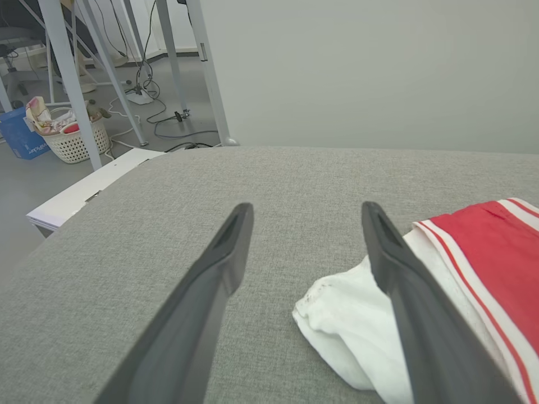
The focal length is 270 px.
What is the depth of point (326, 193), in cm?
27.7
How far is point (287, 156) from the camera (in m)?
0.360
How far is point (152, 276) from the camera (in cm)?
21.4
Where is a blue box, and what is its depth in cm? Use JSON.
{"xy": [21, 134], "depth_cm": 114.2}
